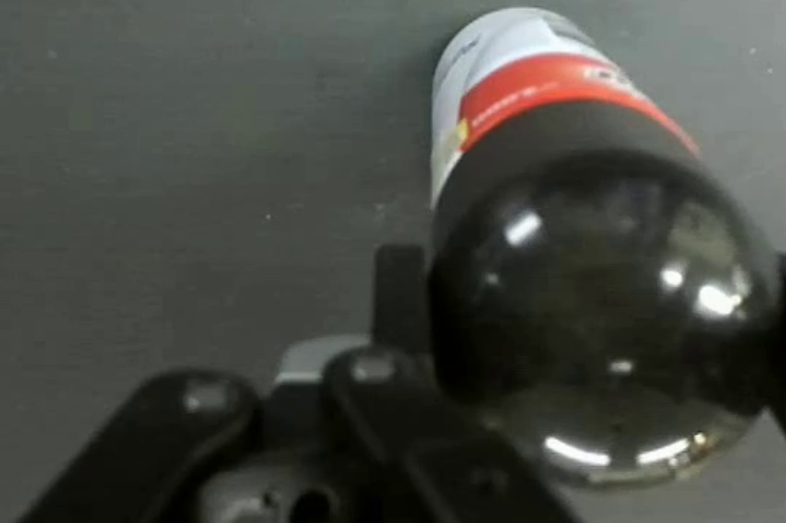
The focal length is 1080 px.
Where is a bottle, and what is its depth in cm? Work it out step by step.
Position in the image: (603, 260)
Opposite edges: (432, 245), (770, 249)
Span in the image = √((770 − 432)² + (249 − 245)²) = 338 px
Physical span ≈ 4.8 cm
Distance from the camera = focal length × physical span ÷ span in the image = 1080 × 4.8 ÷ 338 = 15.3 cm
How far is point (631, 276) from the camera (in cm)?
14.5
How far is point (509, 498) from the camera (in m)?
0.093
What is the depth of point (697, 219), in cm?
14.8
